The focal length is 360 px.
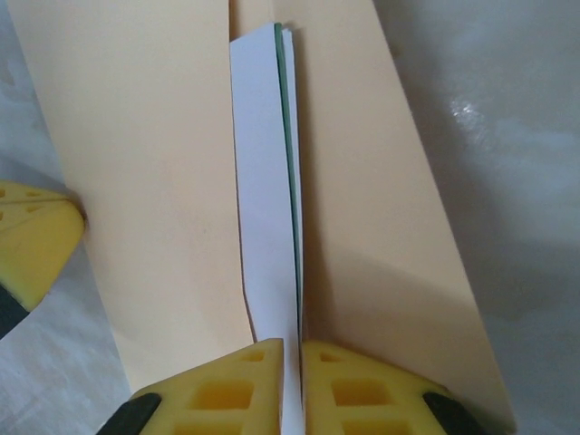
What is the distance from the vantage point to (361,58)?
2.90 inches

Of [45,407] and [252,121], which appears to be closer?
[252,121]

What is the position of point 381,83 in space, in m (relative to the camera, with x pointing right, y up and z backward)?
(0.019, 0.028, -0.074)

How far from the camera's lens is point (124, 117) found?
0.378 ft

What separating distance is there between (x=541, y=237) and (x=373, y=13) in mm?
55

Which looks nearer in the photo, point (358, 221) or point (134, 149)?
point (358, 221)

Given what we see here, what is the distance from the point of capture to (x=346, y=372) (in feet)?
0.235

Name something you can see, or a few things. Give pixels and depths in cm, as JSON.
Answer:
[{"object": "letter", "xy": [265, 181], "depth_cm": 9.0}]

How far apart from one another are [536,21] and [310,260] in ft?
0.217

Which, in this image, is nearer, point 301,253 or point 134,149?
point 301,253

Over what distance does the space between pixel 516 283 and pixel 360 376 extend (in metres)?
0.038

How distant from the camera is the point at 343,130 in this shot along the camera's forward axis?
81 mm

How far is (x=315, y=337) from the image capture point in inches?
3.95

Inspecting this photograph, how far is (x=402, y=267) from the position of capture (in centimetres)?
8.2

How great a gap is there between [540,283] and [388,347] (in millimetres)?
37

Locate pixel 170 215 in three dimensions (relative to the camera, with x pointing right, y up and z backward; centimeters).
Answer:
(-4.0, 0.2, -11.9)

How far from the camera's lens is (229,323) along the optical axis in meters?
0.121

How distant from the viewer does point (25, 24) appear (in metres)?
0.127
